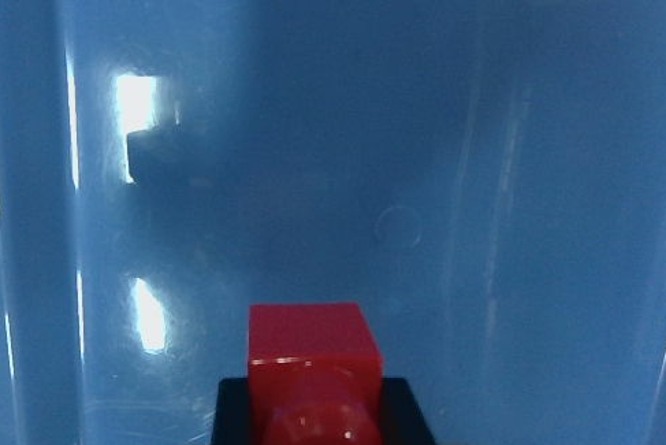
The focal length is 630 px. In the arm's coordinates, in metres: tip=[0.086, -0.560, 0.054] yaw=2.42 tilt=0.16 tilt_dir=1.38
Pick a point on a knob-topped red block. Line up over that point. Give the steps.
Knob-topped red block: pixel (312, 353)
Spot straight below the gripper: (312, 416)
Gap right in the picture: about 0.000 m
Gap up in the picture: about 0.021 m
Picture right, in the arm's axes = (cos(yaw), sin(yaw)) = (cos(2.42), sin(2.42)) = (-0.751, 0.661)
Picture up, in the arm's axes = (-sin(yaw), cos(yaw)) = (-0.661, -0.751)
Move = gap right * picture right + gap up * picture up = 0.000 * (-0.751, 0.661) + 0.021 * (-0.661, -0.751) = (-0.014, -0.016) m
Goal = tip + move = (0.086, -0.560) + (-0.014, -0.016) = (0.072, -0.576) m
Length of the move = sqrt((-0.014)^2 + (-0.016)^2) = 0.021 m
Already lined up (within 0.02 m)? 0.021 >= 0.02, so no
